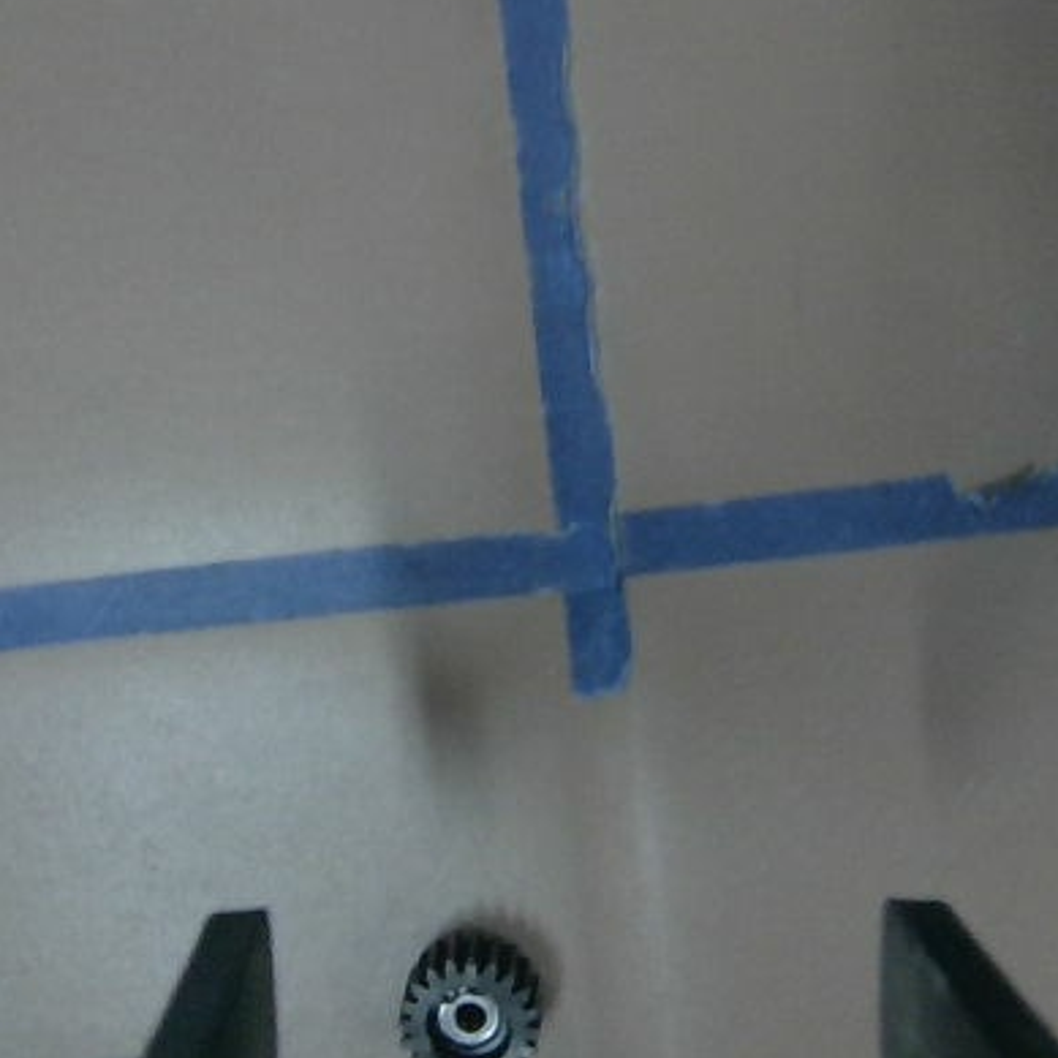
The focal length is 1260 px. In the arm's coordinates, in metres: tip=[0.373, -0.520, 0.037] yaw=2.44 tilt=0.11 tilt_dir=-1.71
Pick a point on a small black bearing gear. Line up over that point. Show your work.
Small black bearing gear: at (469, 1002)
Going straight down, the gripper lands at: (568, 859)
Offset right in the picture: about -0.016 m
Offset up in the picture: about -0.020 m
Picture right, in the arm's axes = (cos(yaw), sin(yaw)) = (cos(2.44), sin(2.44)) = (-0.764, 0.645)
Picture up, in the arm's axes = (-sin(yaw), cos(yaw)) = (-0.645, -0.764)
Move = offset right * picture right + offset up * picture up = -0.016 * (-0.764, 0.645) + (-0.020) * (-0.645, -0.764) = (0.025, 0.005) m
Target = tip + move = (0.373, -0.520) + (0.025, 0.005) = (0.398, -0.515) m
Distance to move = sqrt(0.025^2 + 0.005^2) = 0.025 m
Lined up to begin with (within 0.02 m)? 0.025 >= 0.02, so no
